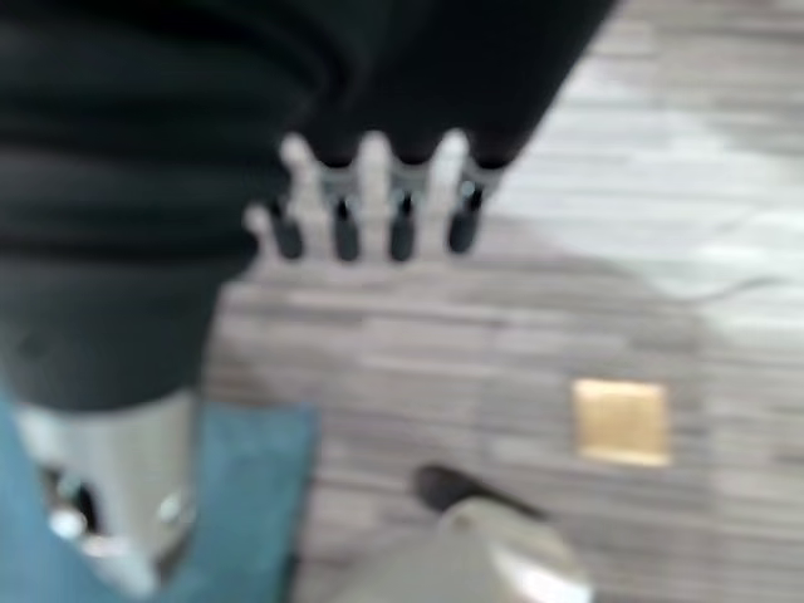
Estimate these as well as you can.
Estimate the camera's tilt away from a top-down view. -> Approximately 17 deg.
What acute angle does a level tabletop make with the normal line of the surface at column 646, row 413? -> Approximately 90 deg.
